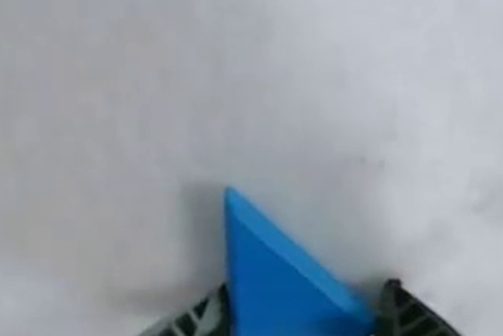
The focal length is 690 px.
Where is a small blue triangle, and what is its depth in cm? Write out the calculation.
Position in the image: (299, 321)
Opposite edges: (232, 319), (372, 313)
Span in the image = sqrt((372 - 232)**2 + (319 - 313)**2) = 140 px
True span ~ 2.3 cm
Depth = focal length * true span / span in the image = 690 * 2.3 / 140 = 11.3 cm
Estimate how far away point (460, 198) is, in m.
0.113
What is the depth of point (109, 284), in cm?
11.8
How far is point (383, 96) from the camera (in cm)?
10.8
